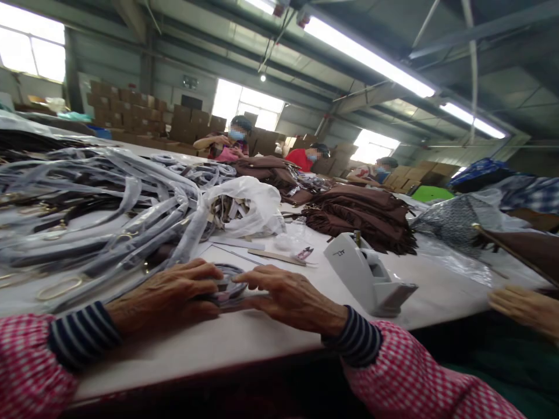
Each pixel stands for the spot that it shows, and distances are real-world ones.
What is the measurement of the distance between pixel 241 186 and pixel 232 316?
0.383 meters

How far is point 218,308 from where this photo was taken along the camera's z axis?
0.257 metres

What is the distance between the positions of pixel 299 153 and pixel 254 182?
1645 millimetres

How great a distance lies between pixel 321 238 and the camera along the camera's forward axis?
0.602 meters

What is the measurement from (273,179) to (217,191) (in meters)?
0.573

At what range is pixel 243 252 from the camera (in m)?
0.421

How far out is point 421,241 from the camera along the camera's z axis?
0.856 meters

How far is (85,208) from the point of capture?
1.283 ft

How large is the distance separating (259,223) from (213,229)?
11.8cm

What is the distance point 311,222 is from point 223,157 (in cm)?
127.1

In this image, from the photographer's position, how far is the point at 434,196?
2.404m

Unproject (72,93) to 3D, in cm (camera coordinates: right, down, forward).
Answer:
(-467.4, -346.7, 364.8)

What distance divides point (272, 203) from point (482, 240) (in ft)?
2.104

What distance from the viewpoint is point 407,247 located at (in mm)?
715

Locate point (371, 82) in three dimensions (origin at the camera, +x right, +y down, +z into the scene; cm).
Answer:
(220.5, -408.2, 454.0)

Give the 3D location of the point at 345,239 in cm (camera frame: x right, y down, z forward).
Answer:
(16.5, 10.2, 48.0)

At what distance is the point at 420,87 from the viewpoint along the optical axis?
127.7 centimetres

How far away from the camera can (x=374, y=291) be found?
376 mm
